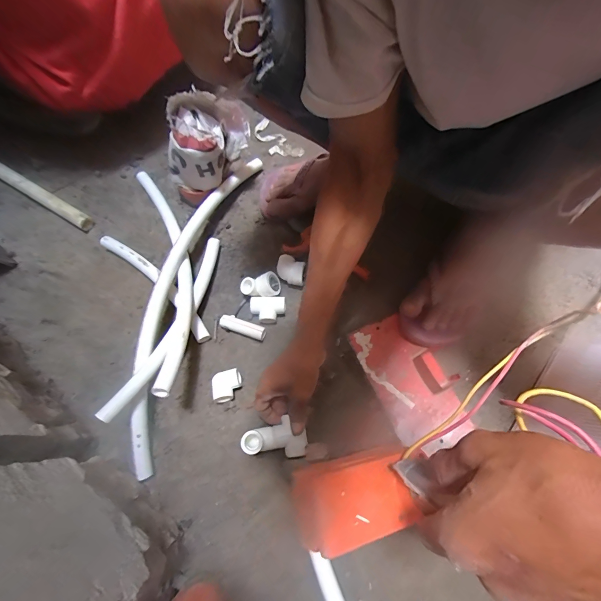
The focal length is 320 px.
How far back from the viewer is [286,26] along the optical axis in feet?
0.761

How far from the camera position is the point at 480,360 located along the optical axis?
1.626ft

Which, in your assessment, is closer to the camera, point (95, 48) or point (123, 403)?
point (123, 403)

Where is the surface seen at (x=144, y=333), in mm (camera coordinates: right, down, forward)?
(-220, 46, 453)

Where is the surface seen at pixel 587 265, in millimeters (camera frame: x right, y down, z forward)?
(501, -61, 561)

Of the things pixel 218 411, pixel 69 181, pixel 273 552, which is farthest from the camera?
pixel 69 181

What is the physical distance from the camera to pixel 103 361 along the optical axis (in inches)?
19.78

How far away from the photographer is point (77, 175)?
2.083ft

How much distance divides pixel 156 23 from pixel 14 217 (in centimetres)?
42.9

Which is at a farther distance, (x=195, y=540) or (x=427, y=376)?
(x=427, y=376)

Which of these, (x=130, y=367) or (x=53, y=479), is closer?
(x=53, y=479)

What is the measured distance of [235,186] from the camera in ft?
1.914

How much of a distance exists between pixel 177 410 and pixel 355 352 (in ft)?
0.913

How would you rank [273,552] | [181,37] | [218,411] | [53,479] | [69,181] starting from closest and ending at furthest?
[181,37]
[53,479]
[273,552]
[218,411]
[69,181]

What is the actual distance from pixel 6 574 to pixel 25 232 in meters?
0.582

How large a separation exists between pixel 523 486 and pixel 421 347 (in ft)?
1.136

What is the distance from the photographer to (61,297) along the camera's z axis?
1.777 ft

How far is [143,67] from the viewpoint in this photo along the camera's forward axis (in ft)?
1.790

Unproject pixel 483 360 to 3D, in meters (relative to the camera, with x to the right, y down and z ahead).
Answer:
(0.283, 0.093, 0.495)

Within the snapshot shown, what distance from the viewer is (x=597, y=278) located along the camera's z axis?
1.829 feet

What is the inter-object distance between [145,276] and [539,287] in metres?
0.677

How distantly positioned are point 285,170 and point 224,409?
1.401 feet

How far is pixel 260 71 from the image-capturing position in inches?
9.33
